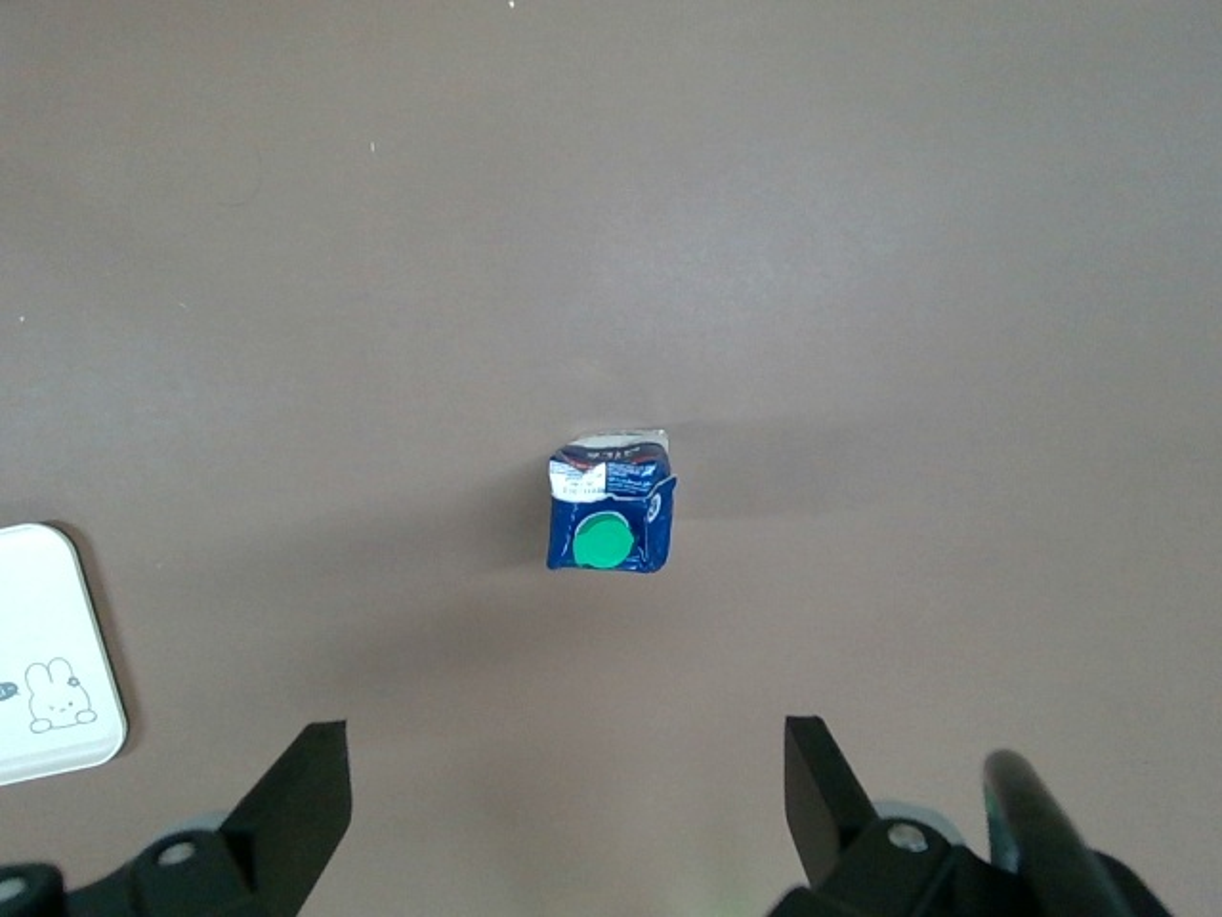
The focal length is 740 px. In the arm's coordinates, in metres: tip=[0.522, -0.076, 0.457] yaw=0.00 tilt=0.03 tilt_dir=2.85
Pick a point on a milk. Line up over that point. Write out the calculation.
Milk: pixel (606, 511)
Going straight down, the gripper lands at: (606, 517)
Gap right in the image ≈ 0.000 m
Gap up in the image ≈ 0.003 m
Image right, in the arm's axes = (cos(yaw), sin(yaw)) = (cos(0.00), sin(0.00)) = (1.000, 0.000)
Image up, in the arm's axes = (-sin(yaw), cos(yaw)) = (0.000, 1.000)
Move = gap right × image right + gap up × image up = 0.000 × (1.000, 0.000) + 0.003 × (0.000, 1.000) = (0.000, 0.003) m
New position = tip + move = (0.522, -0.076) + (0.000, 0.003) = (0.522, -0.073) m
Length of the move = √(0.000² + 0.003²) = 0.003 m
Lined up before the move (within 0.02 m)? 0.003 < 0.02, so yes
